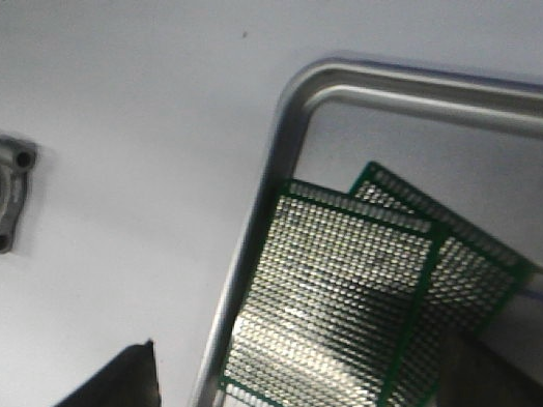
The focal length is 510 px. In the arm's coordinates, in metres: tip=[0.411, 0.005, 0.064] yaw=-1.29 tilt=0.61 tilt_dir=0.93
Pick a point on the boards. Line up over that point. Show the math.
Boards: pixel (302, 356)
Where the gripper would land: (365, 350)
Error right in the image ≈ -0.024 m
Error up in the image ≈ -0.004 m
Image right, in the arm's axes = (cos(yaw), sin(yaw)) = (cos(-1.29), sin(-1.29)) = (0.277, -0.961)
Image up, in the arm's axes = (-sin(yaw), cos(yaw)) = (0.961, 0.277)
Move = error right × image right + error up × image up = -0.024 × (0.277, -0.961) + (-0.004) × (0.961, 0.277) = (-0.010, 0.022) m
Goal = tip + move = (0.411, 0.005) + (-0.010, 0.022) = (0.401, 0.027) m
Length of the move = √((-0.010)² + 0.022²) = 0.024 m
Lined up before the move (within 0.02 m)? 0.024 ≥ 0.02, so no
